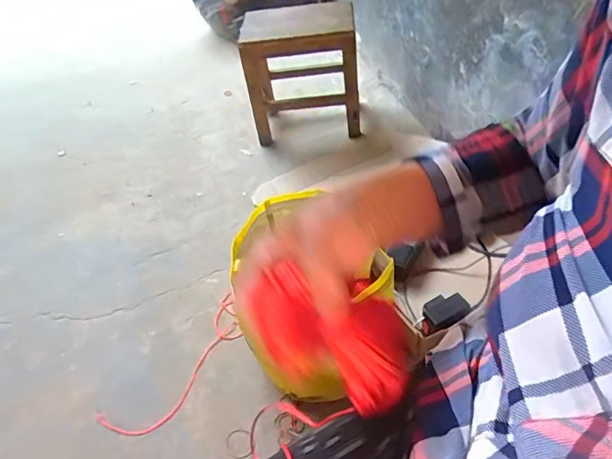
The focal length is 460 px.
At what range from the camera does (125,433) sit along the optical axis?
0.754 m

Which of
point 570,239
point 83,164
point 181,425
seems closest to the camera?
point 570,239

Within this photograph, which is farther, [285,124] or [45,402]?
[285,124]

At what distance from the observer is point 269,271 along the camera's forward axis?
31.8cm

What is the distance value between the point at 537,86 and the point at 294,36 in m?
0.523

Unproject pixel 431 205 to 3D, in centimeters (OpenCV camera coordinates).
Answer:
(10.5, -2.0, 38.8)

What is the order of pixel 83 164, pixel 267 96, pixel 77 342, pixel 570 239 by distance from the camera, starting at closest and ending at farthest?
pixel 570 239 < pixel 77 342 < pixel 267 96 < pixel 83 164

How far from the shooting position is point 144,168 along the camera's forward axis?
1.218 m

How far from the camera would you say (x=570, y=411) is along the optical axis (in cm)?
22.9

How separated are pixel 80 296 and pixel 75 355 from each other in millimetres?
133

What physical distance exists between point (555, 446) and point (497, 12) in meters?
0.793

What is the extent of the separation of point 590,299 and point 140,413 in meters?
0.739

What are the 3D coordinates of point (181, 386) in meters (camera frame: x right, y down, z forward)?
(-0.220, 0.279, 0.822)

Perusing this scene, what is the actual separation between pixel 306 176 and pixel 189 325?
46.6 centimetres

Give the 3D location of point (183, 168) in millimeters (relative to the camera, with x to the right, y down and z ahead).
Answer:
(-311, -156, 1179)

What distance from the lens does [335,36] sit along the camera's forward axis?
3.371 ft

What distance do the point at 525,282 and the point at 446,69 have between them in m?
0.868

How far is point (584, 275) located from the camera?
9.84 inches

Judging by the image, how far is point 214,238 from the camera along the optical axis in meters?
1.041

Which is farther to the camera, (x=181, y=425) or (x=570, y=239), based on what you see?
(x=181, y=425)

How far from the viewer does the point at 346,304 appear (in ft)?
0.991

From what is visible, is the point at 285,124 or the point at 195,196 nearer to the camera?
the point at 195,196

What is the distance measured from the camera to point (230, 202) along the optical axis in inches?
43.79
